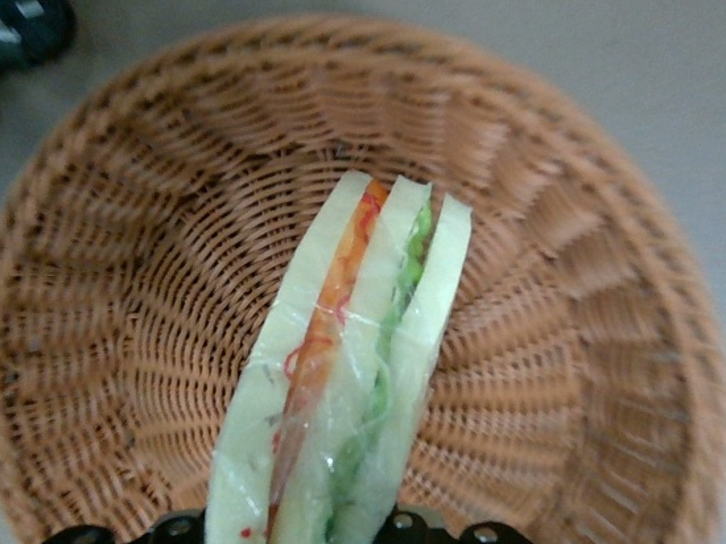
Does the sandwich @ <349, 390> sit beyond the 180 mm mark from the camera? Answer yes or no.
No.
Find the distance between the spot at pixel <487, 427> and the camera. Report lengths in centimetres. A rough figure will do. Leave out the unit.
22
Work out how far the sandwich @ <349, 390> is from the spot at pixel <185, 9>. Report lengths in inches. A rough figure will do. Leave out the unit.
8
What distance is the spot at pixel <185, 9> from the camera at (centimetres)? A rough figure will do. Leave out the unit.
24
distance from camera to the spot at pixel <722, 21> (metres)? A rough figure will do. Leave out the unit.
0.20
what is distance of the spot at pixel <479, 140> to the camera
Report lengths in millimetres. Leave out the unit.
185
